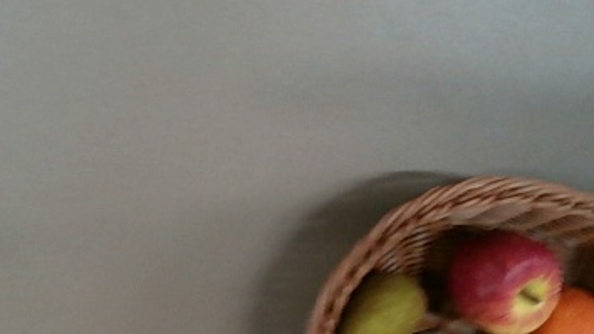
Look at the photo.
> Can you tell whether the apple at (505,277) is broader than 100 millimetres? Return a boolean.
False
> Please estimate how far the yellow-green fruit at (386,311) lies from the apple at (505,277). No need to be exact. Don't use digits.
Eighty millimetres
